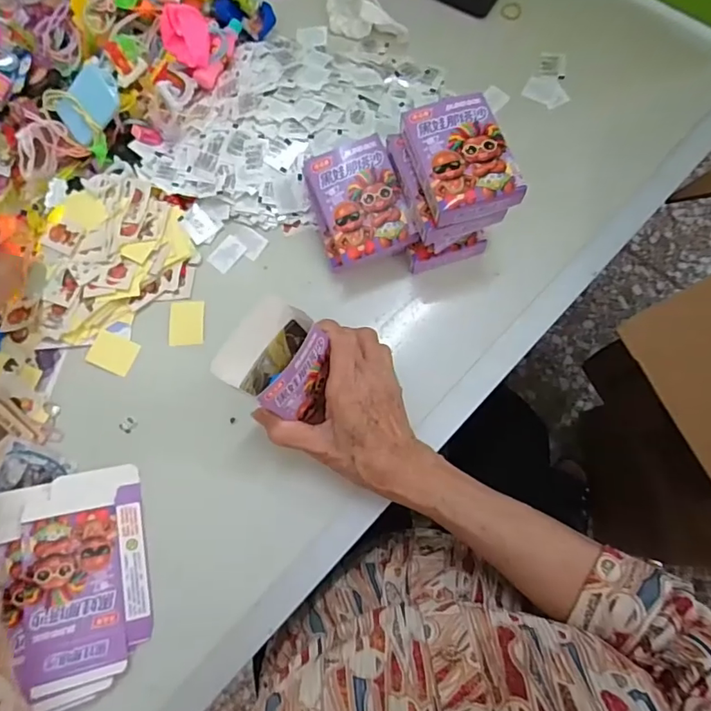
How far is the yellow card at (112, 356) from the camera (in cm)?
44.8
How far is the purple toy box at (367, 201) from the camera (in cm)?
43.3
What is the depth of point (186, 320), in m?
0.45
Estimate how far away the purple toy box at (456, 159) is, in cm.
38.0
